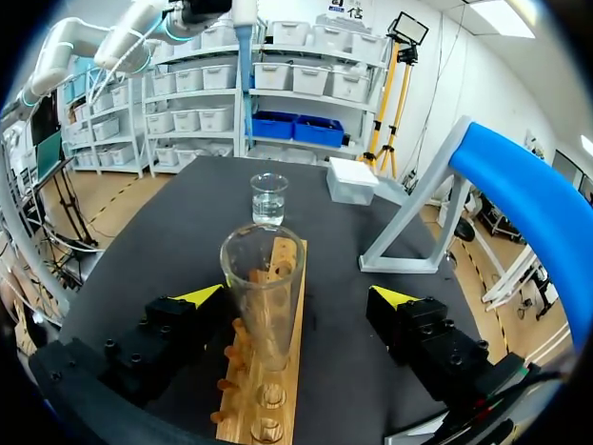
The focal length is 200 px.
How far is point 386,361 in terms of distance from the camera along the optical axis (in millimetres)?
189

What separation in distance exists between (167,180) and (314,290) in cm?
229.2

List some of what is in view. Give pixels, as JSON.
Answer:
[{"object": "test tube", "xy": [262, 291]}]

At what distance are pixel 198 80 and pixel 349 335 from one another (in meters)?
2.11

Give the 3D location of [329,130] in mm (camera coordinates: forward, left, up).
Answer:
(1493, -269, 747)

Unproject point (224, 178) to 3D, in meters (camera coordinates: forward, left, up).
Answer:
(0.504, 0.193, 0.116)

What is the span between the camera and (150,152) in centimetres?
179.4

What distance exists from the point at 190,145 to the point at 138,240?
204.4cm

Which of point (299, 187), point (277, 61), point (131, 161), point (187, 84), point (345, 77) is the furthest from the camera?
point (131, 161)

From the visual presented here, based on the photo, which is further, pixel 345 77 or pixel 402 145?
pixel 402 145

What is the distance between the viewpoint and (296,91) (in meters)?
1.34

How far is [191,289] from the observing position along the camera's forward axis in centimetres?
24.5

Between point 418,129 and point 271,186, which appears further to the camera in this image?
point 418,129

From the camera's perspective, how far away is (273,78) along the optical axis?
1.29 m

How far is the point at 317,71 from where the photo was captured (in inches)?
47.16

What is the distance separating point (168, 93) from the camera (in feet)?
4.61

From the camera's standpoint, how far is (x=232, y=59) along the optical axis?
1522mm

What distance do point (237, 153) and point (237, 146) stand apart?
0.251ft
